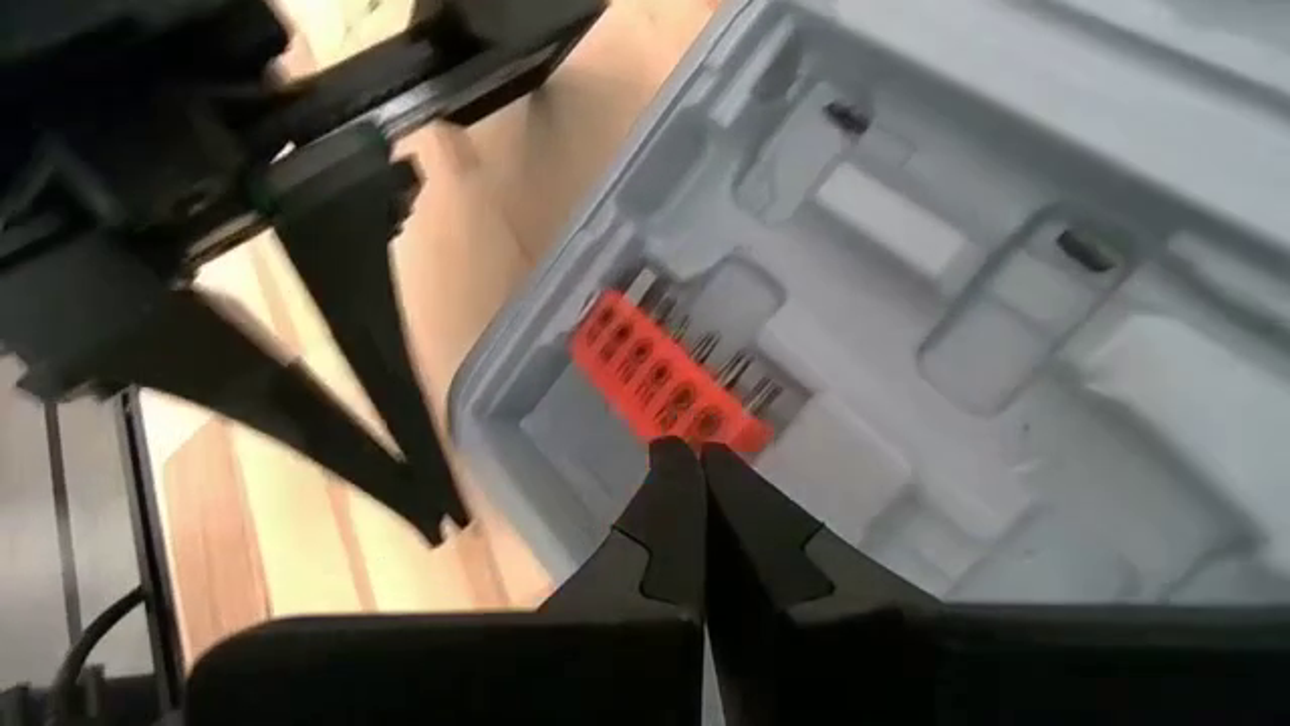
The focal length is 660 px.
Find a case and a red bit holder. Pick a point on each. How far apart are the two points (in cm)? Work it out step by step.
Case: at (1033, 432), depth ≈ 11.9 cm
Red bit holder: at (666, 394), depth ≈ 14.0 cm
Difference in the image plane ≈ 6.7 cm
Depth difference = 14.0 - 11.9 = 2.1 cm
Total distance = √(difference in the image plane² + depth difference²) = √(6.7² + 2.1²) = 7.0 cm
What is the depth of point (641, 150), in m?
0.144
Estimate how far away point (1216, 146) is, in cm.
10.3
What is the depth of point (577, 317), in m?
0.155
